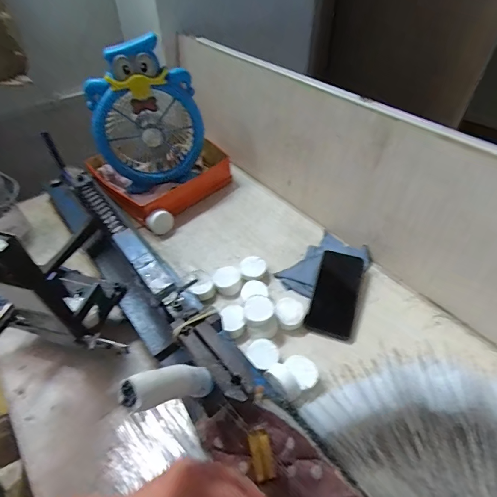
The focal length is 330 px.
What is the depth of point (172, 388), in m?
0.258
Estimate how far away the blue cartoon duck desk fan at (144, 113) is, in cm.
71.0
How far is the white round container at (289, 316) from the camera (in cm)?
54.0
